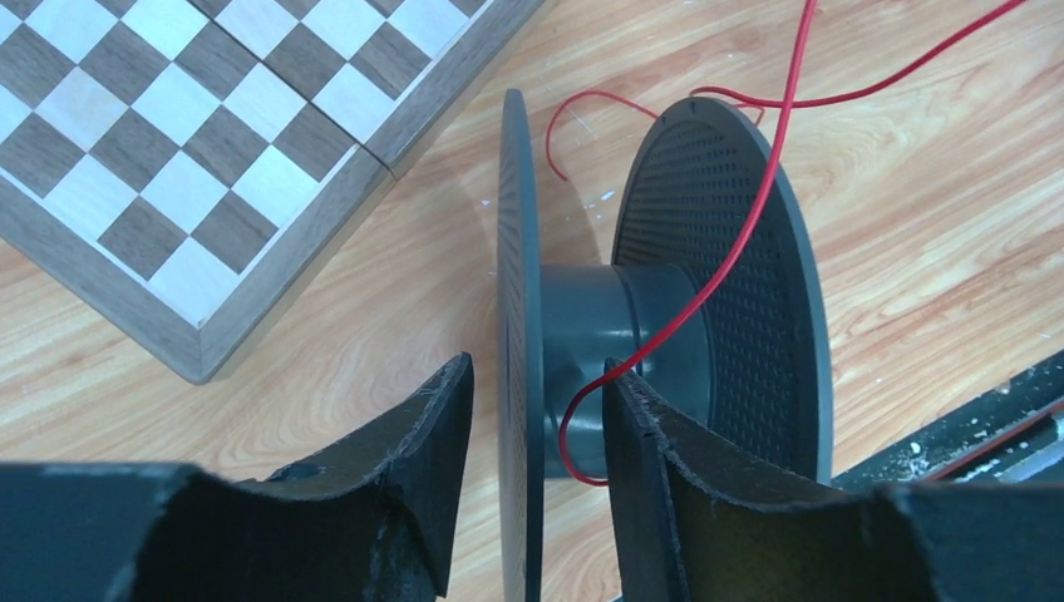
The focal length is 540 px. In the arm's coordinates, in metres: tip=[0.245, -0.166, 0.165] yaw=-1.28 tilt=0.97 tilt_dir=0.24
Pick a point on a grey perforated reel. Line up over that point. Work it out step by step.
Grey perforated reel: at (581, 319)
Spot straight below the gripper: (513, 357)
Error right in the picture ~ 0.017 m
Error up in the picture ~ 0.016 m
Picture right, in the arm's axes = (cos(yaw), sin(yaw)) = (cos(-1.28), sin(-1.28)) = (0.287, -0.958)
Picture up, in the arm's axes = (-sin(yaw), cos(yaw)) = (0.958, 0.287)
Move = error right * picture right + error up * picture up = 0.017 * (0.287, -0.958) + 0.016 * (0.958, 0.287) = (0.020, -0.012) m
New position = tip + move = (0.245, -0.166) + (0.020, -0.012) = (0.265, -0.178) m
Distance to move = sqrt(0.020**2 + (-0.012)**2) = 0.023 m
Already lined up (within 0.02 m)? 0.023 >= 0.02, so no
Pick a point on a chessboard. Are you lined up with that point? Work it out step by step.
Chessboard: at (220, 124)
Spot straight below the gripper: (513, 357)
Error right in the picture ~ -0.148 m
Error up in the picture ~ 0.113 m
Picture right, in the arm's axes = (cos(yaw), sin(yaw)) = (cos(-1.28), sin(-1.28)) = (0.287, -0.958)
Picture up, in the arm's axes = (-sin(yaw), cos(yaw)) = (0.958, 0.287)
Move = error right * picture right + error up * picture up = -0.148 * (0.287, -0.958) + 0.113 * (0.958, 0.287) = (0.066, 0.174) m
New position = tip + move = (0.245, -0.166) + (0.066, 0.174) = (0.311, 0.008) m
Distance to move = sqrt(0.066**2 + 0.174**2) = 0.186 m
Lined up (within 0.02 m)? 0.186 >= 0.02, so no
